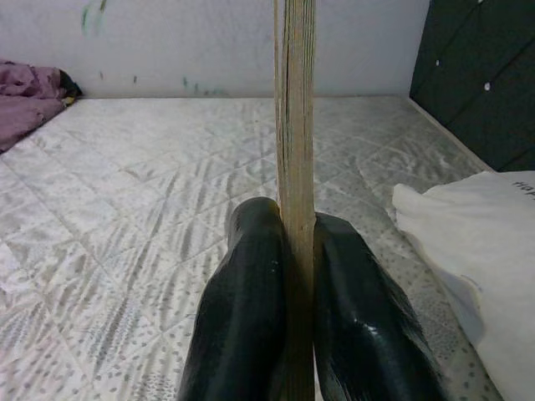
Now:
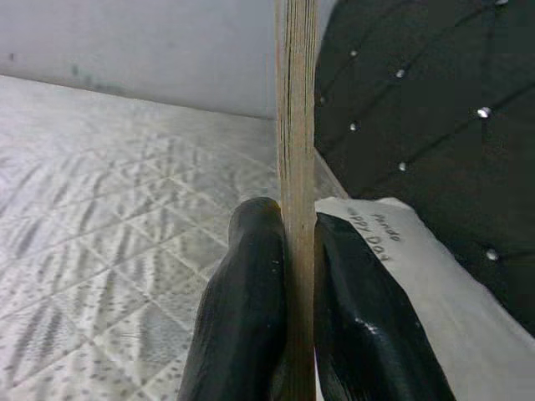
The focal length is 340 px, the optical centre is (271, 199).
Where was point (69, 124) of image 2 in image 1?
[191, 132]
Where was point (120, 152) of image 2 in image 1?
[241, 151]
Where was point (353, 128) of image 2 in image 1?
[487, 88]
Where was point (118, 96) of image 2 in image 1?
[224, 98]
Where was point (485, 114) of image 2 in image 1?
out of view
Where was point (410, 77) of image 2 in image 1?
out of view
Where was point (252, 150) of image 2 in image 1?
[366, 132]
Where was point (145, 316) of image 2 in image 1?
hidden
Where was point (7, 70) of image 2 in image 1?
[132, 93]
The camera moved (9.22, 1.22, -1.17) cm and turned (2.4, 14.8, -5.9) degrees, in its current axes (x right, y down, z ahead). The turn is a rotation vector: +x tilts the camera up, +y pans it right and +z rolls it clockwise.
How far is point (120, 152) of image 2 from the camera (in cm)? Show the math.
Same point in image 1: (241, 151)
Lens distortion: small
With the camera's turn undone = (241, 151) rotated by (-2.4, -14.8, 5.9) degrees = (154, 156)
Disparity in x = 154 − 120 = 34 px
Pixels from centre = 154 − 271 = -117 px
Depth = (focal length × move right − pixels from centre × move ahead) ÷ disparity = (340 × 9.22 − (-117) × (-1.17)) ÷ 34 = (3134.8 − 136.89) ÷ 34 = 2997.91 ÷ 34 = 88.2 cm
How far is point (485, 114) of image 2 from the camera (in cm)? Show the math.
Same point in image 1: out of view, so can't triangulate
Estimated depth ≈ 59.0 cm
